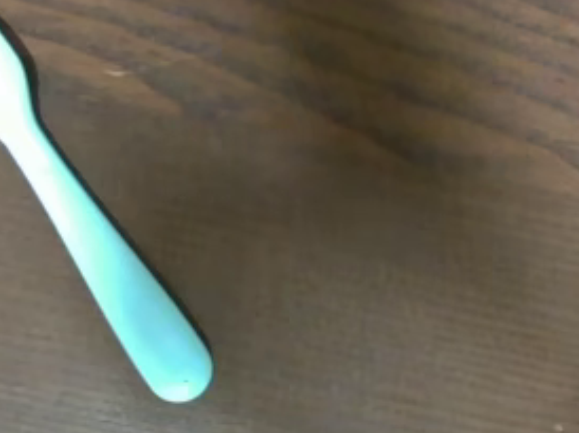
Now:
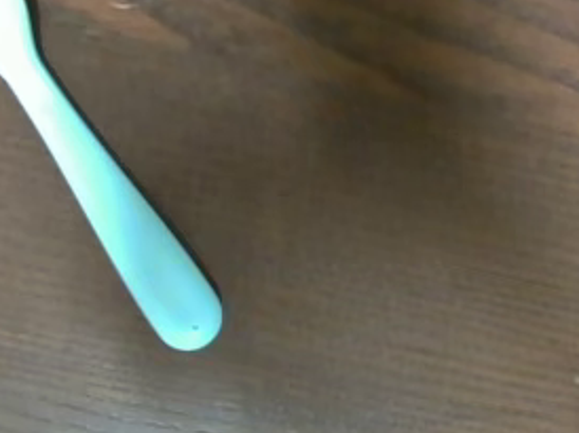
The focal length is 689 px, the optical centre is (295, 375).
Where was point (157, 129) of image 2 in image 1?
[149, 190]
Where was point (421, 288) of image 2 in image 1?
[405, 340]
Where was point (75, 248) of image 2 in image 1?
[69, 303]
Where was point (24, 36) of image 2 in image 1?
[22, 103]
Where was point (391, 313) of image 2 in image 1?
[376, 364]
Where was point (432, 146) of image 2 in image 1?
[413, 204]
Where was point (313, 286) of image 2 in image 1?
[300, 338]
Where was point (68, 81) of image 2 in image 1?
[64, 144]
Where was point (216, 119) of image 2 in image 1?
[206, 179]
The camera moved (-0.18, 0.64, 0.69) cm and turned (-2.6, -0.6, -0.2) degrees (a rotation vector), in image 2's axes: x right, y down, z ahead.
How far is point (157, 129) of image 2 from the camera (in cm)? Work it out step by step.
Match in image 1: (149, 190)
Lens distortion: small
With the camera's turn undone = (149, 190) rotated by (2.6, 0.6, 0.2) degrees = (155, 156)
Disparity in y = 156 − 129 = 27 px
Pixels from centre = 156 − 375 = -219 px
Depth = (focal length × move down − pixels from centre × move ahead) ÷ disparity = (689 × 0.64 − (-219) × 0.69) ÷ 27 = (440.96 − (-151.11)) ÷ 27 = 592.07 ÷ 27 = 21.9 cm
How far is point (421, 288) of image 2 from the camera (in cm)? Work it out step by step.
Match in image 1: (405, 340)
Lens distortion: small
With the camera's turn undone = (405, 340) rotated by (2.6, 0.6, 0.2) degrees = (413, 309)
Disparity in y = 309 − 288 = 21 px
Pixels from centre = 309 − 375 = -66 px
Depth = (focal length × move down − pixels from centre × move ahead) ÷ disparity = (689 × 0.64 − (-66) × 0.69) ÷ 21 = (440.96 − (-45.54)) ÷ 21 = 486.5 ÷ 21 = 23.2 cm
